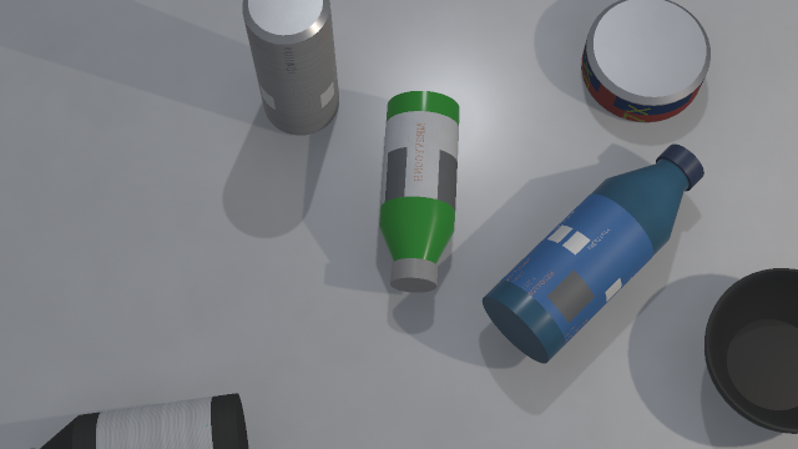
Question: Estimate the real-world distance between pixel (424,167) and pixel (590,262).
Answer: ~12.2 cm

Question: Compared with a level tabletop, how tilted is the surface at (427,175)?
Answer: ~12°

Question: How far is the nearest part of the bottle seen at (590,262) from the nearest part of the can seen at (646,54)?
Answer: ~3.0 cm

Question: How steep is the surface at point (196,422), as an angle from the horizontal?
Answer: ~20°

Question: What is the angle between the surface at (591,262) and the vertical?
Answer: ~75°

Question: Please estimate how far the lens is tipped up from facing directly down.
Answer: ~21°

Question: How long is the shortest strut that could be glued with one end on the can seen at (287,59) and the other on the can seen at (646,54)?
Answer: ~17.1 cm

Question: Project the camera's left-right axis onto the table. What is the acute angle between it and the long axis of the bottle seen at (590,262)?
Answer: ~45°

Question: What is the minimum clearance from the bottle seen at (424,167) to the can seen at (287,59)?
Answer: ~3.5 cm

